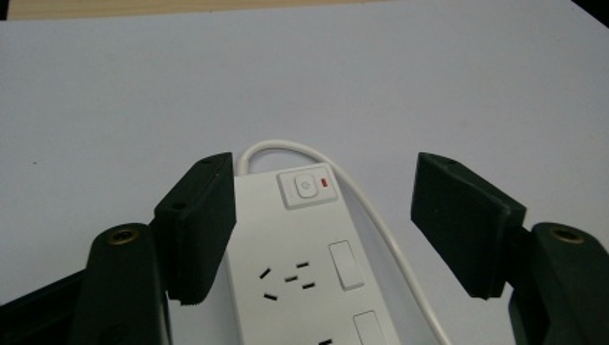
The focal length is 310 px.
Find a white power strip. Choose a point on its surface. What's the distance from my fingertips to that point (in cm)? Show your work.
Where the fingertips would meet: pixel (332, 190), depth ~ 11.2 cm
White power strip: pixel (309, 302), depth ~ 17.7 cm
Forward = object depth - fingertip depth = 17.7 - 11.2 = 6.5 cm
Right of the fingertips ~ -0.7 cm
Down from the fingertips ~ 6.8 cm
Straight-line distance = sqrt(forward**2 + right**2 + down**2) = sqrt(6.5**2 + (-0.7)**2 + 6.8**2) = 9.4 cm
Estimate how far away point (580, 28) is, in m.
0.460
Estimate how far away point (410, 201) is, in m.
0.254
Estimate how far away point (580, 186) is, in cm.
29.3
